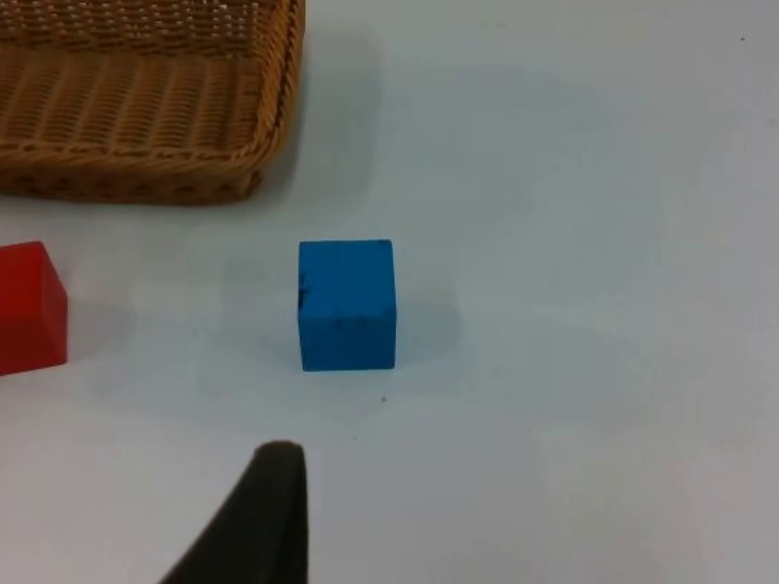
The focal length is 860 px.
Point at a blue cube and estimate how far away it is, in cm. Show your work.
Position in the image: (347, 306)
Endpoints: (345, 241), (348, 370)
Size in the image = √((348 − 345)² + (370 − 241)²) = 129 px
Actual size ≈ 6.8 cm
Distance = focal length × actual size ÷ size in the image = 860 × 6.8 ÷ 129 = 45.3 cm
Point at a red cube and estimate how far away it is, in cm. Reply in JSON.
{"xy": [7, 308], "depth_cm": 42.3}
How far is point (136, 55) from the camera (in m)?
0.619
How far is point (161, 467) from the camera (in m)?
0.425
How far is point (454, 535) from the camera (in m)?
0.400
